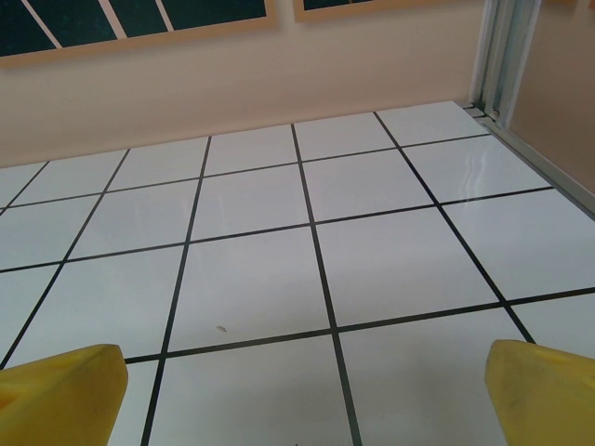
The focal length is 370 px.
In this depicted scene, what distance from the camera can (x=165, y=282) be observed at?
25.8 centimetres

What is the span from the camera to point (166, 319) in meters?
0.231

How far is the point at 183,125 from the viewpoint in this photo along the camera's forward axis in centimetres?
47.2

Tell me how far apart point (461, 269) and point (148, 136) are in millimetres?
410

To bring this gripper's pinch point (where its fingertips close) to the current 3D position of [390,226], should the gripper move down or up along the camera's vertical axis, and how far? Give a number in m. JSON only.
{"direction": "up", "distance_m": 0.035}

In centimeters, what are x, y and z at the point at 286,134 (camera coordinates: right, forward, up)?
(-1.2, 42.1, 10.6)

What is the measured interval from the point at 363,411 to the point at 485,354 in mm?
71

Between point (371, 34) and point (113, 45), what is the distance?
29.6 cm

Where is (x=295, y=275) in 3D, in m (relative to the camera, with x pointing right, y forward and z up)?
(-0.001, 0.247, -0.033)

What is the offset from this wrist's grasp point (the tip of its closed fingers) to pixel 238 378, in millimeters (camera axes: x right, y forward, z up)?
(-33, 101, -46)

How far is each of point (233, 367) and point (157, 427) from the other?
46 mm

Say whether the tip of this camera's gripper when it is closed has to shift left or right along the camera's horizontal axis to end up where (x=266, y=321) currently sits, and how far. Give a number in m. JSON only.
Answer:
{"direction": "left", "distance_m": 0.021}

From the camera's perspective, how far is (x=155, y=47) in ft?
1.366

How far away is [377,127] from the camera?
40.6cm

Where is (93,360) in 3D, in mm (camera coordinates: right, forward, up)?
(-46, 82, -30)

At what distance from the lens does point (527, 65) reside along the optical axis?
418mm

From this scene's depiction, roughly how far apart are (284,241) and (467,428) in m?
0.163

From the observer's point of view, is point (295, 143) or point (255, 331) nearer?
point (255, 331)

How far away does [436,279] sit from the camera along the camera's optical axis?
23.1 cm

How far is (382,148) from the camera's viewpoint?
0.370m

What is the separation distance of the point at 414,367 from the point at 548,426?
121 mm

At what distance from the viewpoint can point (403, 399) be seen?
17.6cm

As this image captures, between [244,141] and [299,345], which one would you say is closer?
[299,345]

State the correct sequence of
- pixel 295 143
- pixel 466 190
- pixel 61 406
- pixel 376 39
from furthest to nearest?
pixel 376 39, pixel 295 143, pixel 466 190, pixel 61 406

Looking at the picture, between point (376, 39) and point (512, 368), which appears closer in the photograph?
point (512, 368)

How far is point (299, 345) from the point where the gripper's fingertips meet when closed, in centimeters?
11.7

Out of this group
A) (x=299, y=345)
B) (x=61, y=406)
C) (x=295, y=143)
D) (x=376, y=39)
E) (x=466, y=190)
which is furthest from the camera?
(x=376, y=39)
